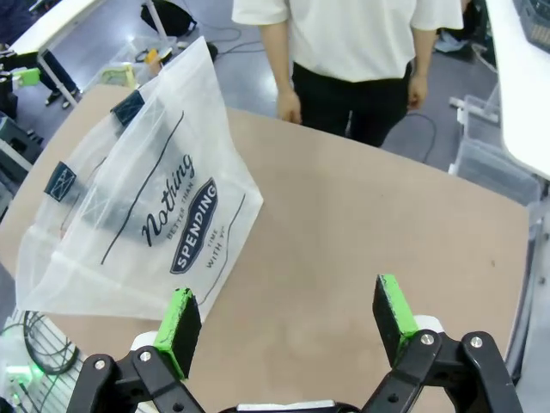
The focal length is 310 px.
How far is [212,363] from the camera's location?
1.447 ft

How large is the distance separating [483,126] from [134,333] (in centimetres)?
217.2

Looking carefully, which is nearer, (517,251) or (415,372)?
(415,372)

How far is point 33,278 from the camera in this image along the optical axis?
0.813 feet

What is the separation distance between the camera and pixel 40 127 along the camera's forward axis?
7.417 ft

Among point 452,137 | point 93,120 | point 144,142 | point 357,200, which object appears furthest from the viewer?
point 452,137

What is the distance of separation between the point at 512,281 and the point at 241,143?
1.974ft

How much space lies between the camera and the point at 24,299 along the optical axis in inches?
8.89

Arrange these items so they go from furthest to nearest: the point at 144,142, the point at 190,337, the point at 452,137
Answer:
the point at 452,137
the point at 144,142
the point at 190,337

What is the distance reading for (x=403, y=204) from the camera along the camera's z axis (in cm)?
53.4

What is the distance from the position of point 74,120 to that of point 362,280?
881mm

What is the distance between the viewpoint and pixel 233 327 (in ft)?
1.54

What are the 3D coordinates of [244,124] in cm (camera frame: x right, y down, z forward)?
(-7.8, -19.8, 68.0)

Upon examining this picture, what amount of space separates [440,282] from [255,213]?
342 millimetres

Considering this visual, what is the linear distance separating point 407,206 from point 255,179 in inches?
11.49

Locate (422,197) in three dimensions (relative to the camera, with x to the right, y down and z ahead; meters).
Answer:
(0.264, -0.028, 0.535)

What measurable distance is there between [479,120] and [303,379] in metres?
2.05

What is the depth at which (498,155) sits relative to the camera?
1.45m

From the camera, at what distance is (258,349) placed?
1.463 feet

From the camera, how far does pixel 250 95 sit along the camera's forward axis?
2.10m

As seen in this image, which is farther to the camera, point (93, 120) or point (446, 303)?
point (93, 120)

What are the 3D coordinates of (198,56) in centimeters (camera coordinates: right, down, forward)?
(-10.4, -20.0, 35.7)

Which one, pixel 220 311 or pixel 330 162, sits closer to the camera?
pixel 220 311
